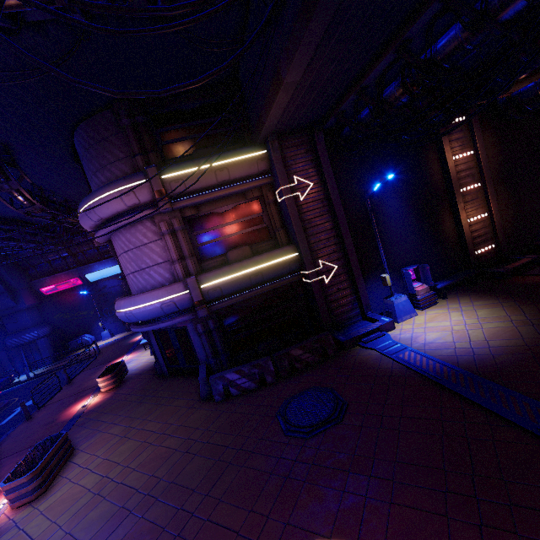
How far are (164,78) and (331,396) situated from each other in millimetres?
13400

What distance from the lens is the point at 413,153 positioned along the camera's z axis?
13492mm

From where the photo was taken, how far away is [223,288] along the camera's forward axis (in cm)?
1156

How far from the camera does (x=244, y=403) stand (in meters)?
9.55

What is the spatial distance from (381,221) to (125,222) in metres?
11.7

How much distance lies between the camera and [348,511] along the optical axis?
197 inches

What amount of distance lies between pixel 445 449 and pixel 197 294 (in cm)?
909

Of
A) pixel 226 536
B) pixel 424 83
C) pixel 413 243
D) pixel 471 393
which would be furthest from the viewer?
pixel 413 243

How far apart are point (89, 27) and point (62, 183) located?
15590 mm

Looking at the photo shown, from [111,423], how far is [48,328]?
2565 centimetres

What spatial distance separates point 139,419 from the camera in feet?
35.4

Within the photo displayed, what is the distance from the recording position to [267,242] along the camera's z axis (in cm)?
1295

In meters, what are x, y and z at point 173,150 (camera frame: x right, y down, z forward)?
(-4.31, -5.33, 12.05)

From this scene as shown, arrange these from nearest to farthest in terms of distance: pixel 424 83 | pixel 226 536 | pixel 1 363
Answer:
pixel 226 536 → pixel 424 83 → pixel 1 363

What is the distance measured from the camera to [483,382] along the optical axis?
22.7ft

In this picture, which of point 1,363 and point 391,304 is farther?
point 1,363

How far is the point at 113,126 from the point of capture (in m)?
11.3

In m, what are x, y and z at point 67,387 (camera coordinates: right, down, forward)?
(-13.46, 7.84, 17.98)

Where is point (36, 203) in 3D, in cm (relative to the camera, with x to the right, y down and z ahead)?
(-1104, -314, 1278)

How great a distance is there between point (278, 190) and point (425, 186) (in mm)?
7790

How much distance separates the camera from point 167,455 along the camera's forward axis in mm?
8156

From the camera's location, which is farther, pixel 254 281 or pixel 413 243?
pixel 413 243

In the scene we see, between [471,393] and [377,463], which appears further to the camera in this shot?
[471,393]
